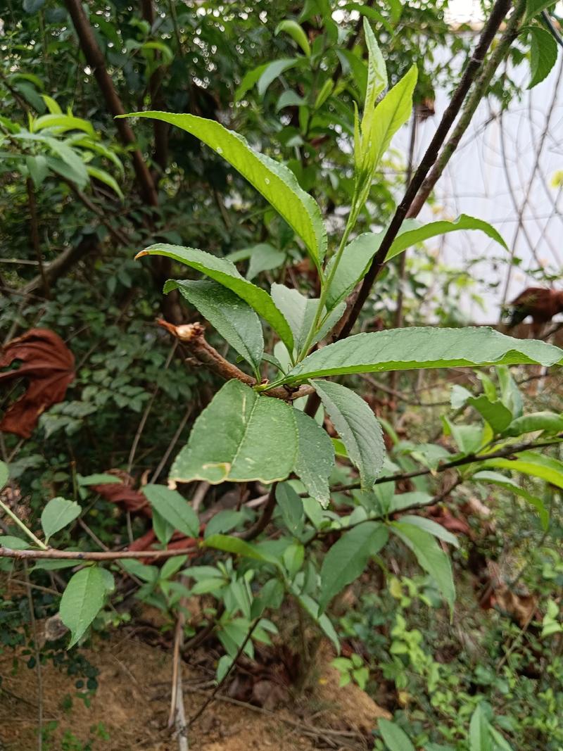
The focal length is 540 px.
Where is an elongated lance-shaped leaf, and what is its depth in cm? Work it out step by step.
Location: (259, 177)
Edge pixels: (131, 112), (325, 234)
Span in the image = sqrt((325 - 131)^2 + (234 - 112)^2) = 229 px
Actual span ≈ 9.0 cm
Depth = focal length * actual span / span in the image = 540 * 9.0 / 229 = 21.2 cm
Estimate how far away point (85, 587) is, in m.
0.304
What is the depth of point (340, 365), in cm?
19.2
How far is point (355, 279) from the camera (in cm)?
24.8
